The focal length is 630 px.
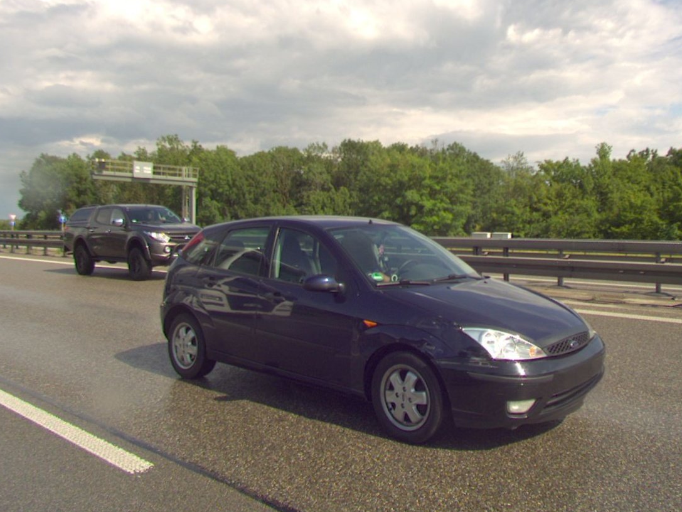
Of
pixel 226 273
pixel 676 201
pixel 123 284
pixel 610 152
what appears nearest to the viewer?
pixel 226 273

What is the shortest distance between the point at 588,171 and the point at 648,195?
32.3 ft

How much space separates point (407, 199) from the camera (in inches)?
2032

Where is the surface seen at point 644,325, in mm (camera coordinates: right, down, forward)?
(4031, 897, 8170)

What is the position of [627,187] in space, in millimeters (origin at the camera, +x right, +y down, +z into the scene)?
(24863, -5780, 52668)

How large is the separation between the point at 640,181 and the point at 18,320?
177 feet

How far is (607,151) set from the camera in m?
60.3

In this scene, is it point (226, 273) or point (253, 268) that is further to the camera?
point (226, 273)

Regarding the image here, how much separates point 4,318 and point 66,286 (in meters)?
4.83

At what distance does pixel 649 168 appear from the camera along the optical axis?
183ft

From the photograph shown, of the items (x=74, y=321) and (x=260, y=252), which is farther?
(x=74, y=321)

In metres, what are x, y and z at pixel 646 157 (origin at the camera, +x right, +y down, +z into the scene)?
(29.57, -9.21, 58.36)

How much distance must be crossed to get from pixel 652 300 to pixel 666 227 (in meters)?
37.9

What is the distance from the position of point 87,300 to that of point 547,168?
179 feet

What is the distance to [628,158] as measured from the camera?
5869cm

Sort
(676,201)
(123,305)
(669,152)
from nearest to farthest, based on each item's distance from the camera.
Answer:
(123,305), (676,201), (669,152)

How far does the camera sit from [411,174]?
53612mm

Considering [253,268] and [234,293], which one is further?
[253,268]

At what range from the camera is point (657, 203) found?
47.2m

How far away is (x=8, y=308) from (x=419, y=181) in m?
44.5

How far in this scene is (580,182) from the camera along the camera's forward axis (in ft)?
195

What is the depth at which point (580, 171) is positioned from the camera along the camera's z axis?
55.7 metres

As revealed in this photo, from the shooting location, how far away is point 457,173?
173ft
